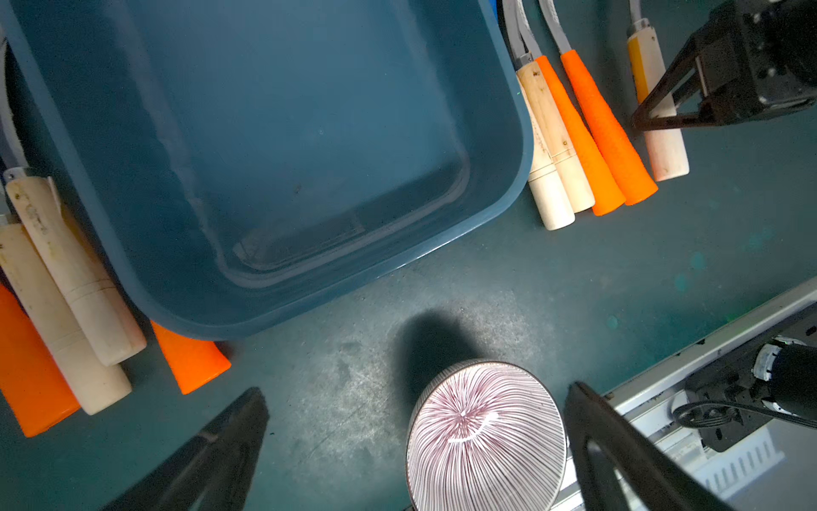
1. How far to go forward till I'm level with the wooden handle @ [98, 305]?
The forward offset of the wooden handle @ [98, 305] from the gripper's fingertips along the tool axis is 9.0 centimeters.
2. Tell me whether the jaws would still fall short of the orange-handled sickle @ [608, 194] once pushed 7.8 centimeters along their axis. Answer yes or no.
Yes.
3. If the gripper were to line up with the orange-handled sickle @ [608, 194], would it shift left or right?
Compared with the jaws, the orange-handled sickle @ [608, 194] is off to the right.
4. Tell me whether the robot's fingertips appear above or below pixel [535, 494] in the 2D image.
The robot's fingertips appear above pixel [535, 494] in the 2D image.
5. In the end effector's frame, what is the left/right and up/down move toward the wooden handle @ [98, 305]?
To center the wooden handle @ [98, 305] on the tool axis, the gripper moves 20.2 centimeters to the left and 2.8 centimeters down.
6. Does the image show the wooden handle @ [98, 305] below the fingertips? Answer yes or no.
No.
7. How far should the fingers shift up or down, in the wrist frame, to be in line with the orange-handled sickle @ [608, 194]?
Viewed through the wrist-mounted camera, the orange-handled sickle @ [608, 194] is displaced vertically from the gripper's boresight by 1.5 centimeters up.
